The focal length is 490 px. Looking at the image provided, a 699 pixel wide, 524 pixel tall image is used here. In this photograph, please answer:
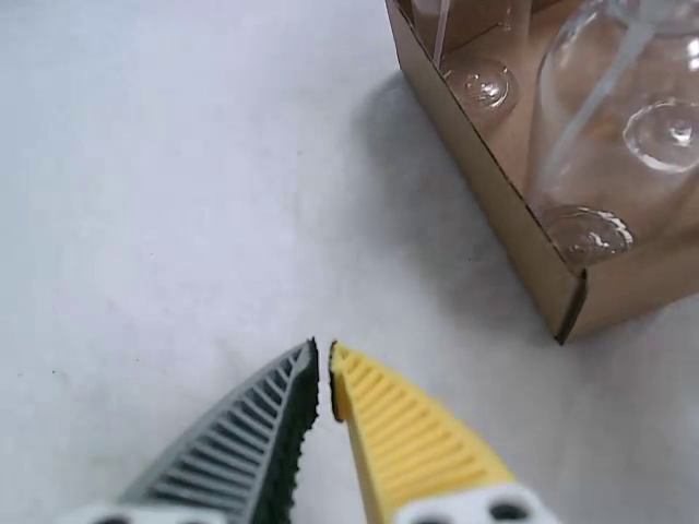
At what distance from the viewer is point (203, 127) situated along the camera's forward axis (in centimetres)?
25.4

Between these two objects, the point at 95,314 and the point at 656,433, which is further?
the point at 95,314

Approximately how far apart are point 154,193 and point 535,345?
18.6 centimetres

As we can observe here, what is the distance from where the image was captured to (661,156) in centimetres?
18.7

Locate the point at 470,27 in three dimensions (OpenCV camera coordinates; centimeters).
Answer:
(5.8, -11.4, 24.1)

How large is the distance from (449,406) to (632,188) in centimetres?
10.9

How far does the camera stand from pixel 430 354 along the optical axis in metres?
0.181

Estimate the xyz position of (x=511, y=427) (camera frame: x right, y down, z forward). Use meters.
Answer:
(0.054, 0.055, 0.166)

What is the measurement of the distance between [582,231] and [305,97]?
0.476 feet

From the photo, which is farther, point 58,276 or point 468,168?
point 58,276

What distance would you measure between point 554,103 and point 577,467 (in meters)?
0.143

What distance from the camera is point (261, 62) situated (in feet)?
0.872

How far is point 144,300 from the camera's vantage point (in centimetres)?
21.5

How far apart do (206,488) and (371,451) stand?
0.100 ft

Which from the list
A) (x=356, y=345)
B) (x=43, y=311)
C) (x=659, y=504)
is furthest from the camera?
(x=43, y=311)

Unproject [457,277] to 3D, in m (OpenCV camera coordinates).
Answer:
(0.041, 0.006, 0.192)

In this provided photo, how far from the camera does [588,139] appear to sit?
0.648 feet

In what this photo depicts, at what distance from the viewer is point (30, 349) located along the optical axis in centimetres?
21.7

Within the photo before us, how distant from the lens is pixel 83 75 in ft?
0.961

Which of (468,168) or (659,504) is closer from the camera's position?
(659,504)

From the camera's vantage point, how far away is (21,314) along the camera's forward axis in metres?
0.227

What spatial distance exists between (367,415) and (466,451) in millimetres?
22

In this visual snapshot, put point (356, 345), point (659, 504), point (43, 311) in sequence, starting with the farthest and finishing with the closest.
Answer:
point (43, 311) > point (356, 345) > point (659, 504)
